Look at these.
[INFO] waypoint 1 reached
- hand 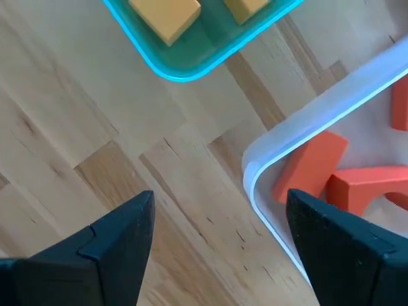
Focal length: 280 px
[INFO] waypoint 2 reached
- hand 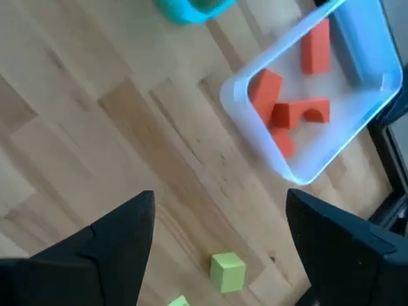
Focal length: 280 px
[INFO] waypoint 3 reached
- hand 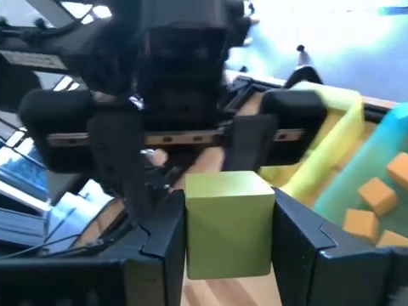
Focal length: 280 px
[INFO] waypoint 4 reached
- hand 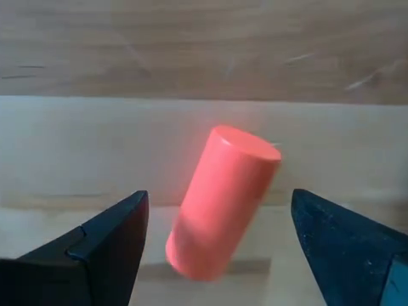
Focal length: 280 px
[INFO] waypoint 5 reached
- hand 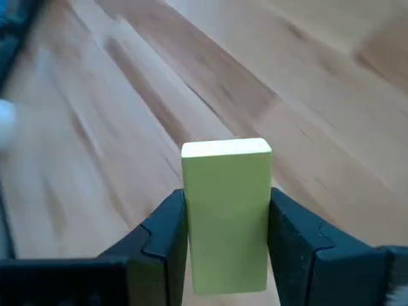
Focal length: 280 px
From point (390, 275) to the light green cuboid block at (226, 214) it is 6 centimeters.
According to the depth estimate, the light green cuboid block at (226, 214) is 9 centimeters from the camera.
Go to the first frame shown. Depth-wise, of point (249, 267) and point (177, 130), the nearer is point (177, 130).
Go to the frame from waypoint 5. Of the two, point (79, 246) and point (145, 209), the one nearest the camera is point (145, 209).
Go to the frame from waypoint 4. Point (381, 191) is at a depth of 15 centimeters.
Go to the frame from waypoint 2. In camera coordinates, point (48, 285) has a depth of 4 centimeters.
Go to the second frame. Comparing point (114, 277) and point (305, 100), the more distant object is point (305, 100).
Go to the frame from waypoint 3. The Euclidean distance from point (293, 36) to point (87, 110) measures 249 centimeters.
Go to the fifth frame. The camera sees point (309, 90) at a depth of 19 centimeters.
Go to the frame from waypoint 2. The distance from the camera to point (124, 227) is 7 centimeters.
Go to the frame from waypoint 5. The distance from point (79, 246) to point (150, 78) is 21 centimeters.
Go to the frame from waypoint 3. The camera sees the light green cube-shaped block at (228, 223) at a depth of 9 centimeters.
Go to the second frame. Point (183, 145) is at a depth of 29 centimeters.
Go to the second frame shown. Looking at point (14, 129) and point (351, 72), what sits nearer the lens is point (14, 129).
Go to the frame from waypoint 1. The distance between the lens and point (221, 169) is 21 centimeters.
